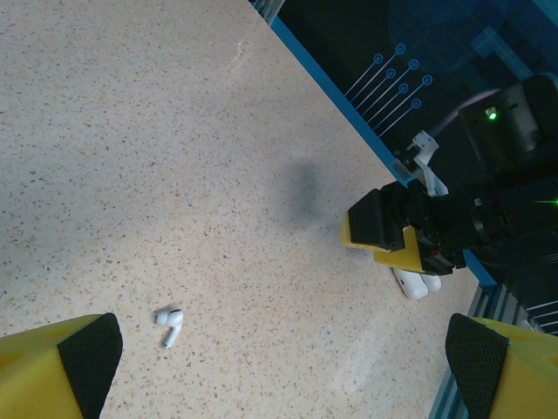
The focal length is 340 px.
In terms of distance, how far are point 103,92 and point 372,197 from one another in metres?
0.320

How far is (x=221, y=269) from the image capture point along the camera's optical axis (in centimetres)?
35.1

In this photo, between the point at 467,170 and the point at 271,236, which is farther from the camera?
the point at 467,170

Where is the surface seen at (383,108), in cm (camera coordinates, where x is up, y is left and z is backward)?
(19.5, -20.3, -65.8)

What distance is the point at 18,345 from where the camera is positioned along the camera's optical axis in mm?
73

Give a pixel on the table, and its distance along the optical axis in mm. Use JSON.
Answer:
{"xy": [131, 131], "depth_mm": 376}

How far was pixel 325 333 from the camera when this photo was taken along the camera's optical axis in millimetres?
376

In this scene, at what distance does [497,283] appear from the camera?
0.635 meters

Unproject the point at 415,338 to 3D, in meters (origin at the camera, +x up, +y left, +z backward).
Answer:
(-0.170, -0.180, -0.444)

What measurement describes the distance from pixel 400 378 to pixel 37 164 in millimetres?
447

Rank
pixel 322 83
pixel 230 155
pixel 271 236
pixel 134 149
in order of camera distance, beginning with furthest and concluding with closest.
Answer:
pixel 322 83, pixel 230 155, pixel 271 236, pixel 134 149

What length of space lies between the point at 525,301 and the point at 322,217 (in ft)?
1.477

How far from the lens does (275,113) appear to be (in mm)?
532

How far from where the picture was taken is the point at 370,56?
25.03 inches

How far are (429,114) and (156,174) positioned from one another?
48.9 centimetres

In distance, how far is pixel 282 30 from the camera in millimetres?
715

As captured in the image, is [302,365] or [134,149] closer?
[302,365]

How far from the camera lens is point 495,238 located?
296 mm
